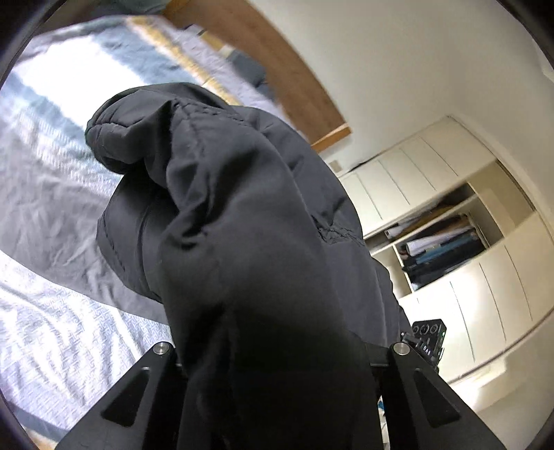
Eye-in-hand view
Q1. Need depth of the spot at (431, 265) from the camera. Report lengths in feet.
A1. 4.6 ft.

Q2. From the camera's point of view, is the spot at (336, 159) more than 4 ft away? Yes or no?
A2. Yes.

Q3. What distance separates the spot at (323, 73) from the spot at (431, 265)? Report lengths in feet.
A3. 5.8 ft.

